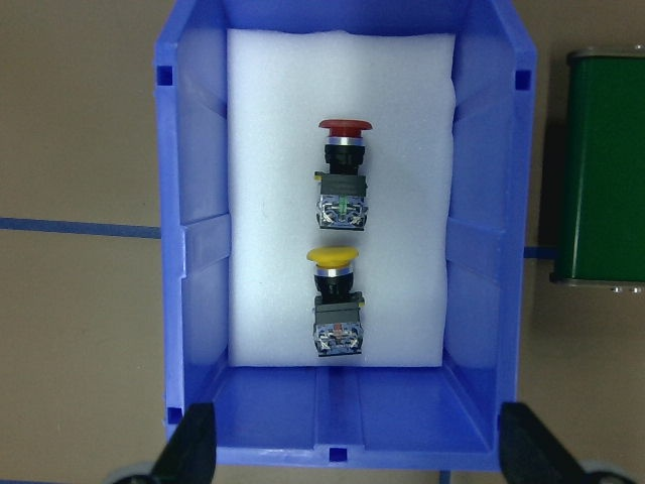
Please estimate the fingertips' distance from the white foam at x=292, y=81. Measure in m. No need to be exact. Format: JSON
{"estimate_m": 0.27}
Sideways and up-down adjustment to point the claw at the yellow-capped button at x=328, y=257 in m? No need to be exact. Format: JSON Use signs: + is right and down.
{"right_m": -0.01, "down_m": -0.03}
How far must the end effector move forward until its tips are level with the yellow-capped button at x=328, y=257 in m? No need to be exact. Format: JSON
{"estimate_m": 0.18}
